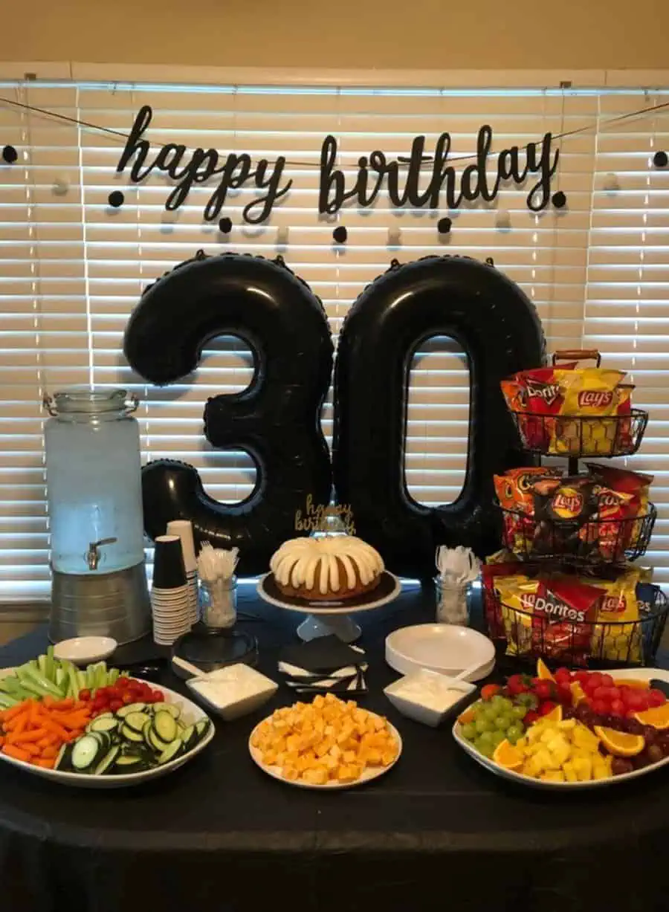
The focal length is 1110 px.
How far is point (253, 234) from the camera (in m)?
2.733
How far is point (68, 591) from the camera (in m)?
2.406
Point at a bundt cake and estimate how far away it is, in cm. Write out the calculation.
Position in the image: (325, 567)
Edges: (270, 568), (383, 566)
Size in the image = √((383 - 270)² + (568 - 566)²) = 113 px
Real size ≈ 23.8 cm
Depth = focal length × real size / size in the image = 1110 × 23.8 / 113 = 233.8 cm
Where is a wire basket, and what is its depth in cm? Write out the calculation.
Position in the image: (583, 637)
Edges: (492, 637), (661, 633)
Size in the image = √((661 - 492)² + (637 - 633)²) = 169 px
Real size ≈ 34.6 cm
Depth = focal length × real size / size in the image = 1110 × 34.6 / 169 = 227.3 cm
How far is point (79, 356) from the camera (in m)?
2.754
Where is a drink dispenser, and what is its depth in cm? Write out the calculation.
Position in the image: (95, 516)
Edges: (89, 389), (100, 635)
Size in the image = √((100 - 89)² + (635 - 389)²) = 246 px
Real size ≈ 55.4 cm
Depth = focal length × real size / size in the image = 1110 × 55.4 / 246 = 250.0 cm
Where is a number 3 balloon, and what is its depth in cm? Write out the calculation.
Position in the image: (244, 412)
Edges: (225, 253), (256, 571)
Size in the image = √((256 - 225)² + (571 - 253)²) = 320 px
Real size ≈ 75.1 cm
Depth = focal length × real size / size in the image = 1110 × 75.1 / 320 = 260.5 cm
